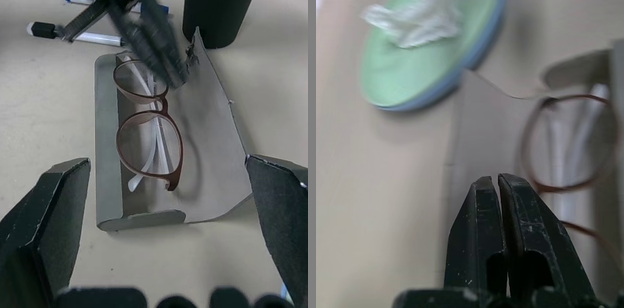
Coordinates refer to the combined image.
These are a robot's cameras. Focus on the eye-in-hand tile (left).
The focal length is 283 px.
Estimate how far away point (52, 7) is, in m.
0.329
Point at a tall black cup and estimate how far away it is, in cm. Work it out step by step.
Pixel: (221, 1)
Opposite edges: (184, 3), (248, 7)
Span in the image = sqrt((248 - 184)^2 + (7 - 3)^2) = 64 px
Actual span: about 5.7 cm
Distance from the camera = focal length * actual span / span in the image = 283 * 5.7 / 64 = 25.2 cm
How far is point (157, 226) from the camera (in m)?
0.186
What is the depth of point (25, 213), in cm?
6.7
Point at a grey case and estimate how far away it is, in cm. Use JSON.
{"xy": [196, 158], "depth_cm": 21.2}
